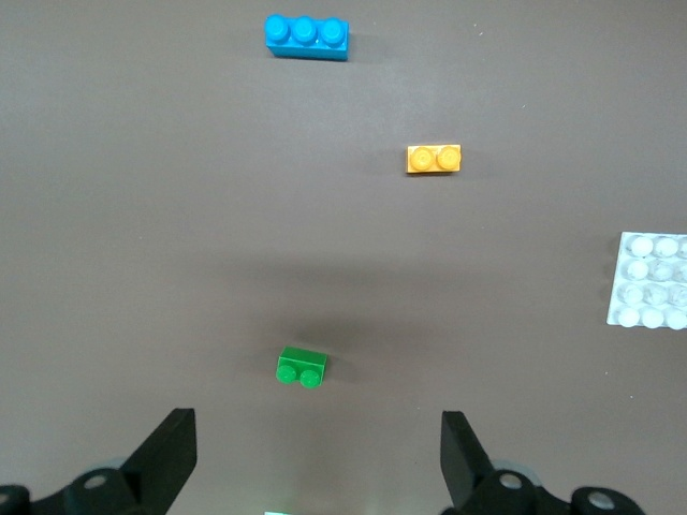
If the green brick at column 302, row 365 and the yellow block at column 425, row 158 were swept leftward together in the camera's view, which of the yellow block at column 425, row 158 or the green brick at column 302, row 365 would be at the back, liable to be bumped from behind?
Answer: The yellow block
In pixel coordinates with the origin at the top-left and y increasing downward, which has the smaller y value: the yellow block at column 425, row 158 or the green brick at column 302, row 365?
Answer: The yellow block
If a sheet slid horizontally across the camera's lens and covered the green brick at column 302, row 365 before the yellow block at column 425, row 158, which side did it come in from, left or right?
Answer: Left
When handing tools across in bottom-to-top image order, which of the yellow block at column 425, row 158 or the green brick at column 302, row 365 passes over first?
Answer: The green brick
